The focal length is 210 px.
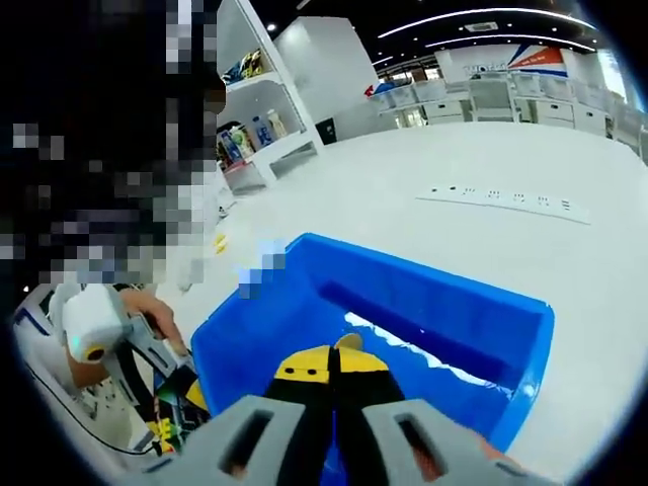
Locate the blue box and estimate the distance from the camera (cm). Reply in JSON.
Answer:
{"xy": [455, 304], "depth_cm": 11.2}

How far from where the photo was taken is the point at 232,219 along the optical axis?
74.1cm

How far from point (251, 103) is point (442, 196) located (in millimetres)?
1244

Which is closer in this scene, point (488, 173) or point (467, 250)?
point (467, 250)

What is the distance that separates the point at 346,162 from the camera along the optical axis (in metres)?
0.68

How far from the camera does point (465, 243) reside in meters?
0.21

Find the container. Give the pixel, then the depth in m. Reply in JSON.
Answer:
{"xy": [258, 344], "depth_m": 0.201}

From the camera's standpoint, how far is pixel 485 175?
0.985 feet

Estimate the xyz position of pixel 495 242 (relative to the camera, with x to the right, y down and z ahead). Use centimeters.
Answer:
(18.3, -0.2, 19.4)

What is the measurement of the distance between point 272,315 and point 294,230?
237mm

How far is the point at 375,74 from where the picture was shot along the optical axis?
2.45 meters

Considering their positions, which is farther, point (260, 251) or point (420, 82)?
point (420, 82)

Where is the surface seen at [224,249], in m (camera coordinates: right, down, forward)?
(-0.295, 0.014, 0.518)

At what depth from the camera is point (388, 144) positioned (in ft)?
2.25

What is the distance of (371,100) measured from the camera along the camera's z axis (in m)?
2.10

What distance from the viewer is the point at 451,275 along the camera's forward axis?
0.11 m

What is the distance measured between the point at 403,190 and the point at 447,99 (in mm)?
2008

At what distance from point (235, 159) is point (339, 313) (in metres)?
1.15

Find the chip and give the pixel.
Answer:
(349, 342)

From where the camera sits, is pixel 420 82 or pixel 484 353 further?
pixel 420 82
